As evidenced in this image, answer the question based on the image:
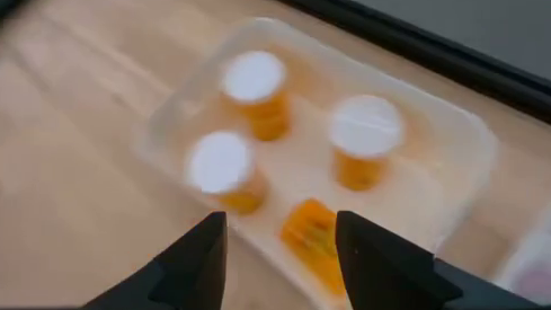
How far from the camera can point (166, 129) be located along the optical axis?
0.891 feet

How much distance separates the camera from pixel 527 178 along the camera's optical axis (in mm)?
266

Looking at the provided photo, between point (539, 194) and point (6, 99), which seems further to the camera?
point (6, 99)

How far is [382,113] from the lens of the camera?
0.230 meters

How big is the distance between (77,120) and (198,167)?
0.715 feet

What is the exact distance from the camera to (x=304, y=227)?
0.241 m

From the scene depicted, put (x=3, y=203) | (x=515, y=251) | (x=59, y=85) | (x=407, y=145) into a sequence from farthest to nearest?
1. (x=59, y=85)
2. (x=3, y=203)
3. (x=407, y=145)
4. (x=515, y=251)

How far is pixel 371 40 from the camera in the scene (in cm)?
34.8

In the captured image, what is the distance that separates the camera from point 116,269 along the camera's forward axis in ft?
0.963

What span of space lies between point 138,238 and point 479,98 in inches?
11.94

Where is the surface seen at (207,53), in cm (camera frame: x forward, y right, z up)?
(38.7, -7.2, 10.7)

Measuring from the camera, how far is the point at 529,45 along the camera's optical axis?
0.312 meters

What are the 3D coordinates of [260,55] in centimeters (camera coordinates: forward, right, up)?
(27.6, -1.1, 7.4)

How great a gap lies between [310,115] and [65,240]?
247mm

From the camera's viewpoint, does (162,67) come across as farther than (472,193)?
Yes

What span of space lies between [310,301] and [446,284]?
20.6 cm

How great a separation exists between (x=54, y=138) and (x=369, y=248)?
0.390 meters

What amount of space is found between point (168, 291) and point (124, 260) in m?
0.268

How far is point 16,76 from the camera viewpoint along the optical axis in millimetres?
435

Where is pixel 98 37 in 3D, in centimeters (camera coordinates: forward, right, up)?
(43.7, -21.6, 14.3)

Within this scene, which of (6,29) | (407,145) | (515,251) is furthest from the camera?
(6,29)

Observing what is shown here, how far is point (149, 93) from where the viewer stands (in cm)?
37.8

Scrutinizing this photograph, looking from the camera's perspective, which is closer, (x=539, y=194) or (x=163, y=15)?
(x=539, y=194)
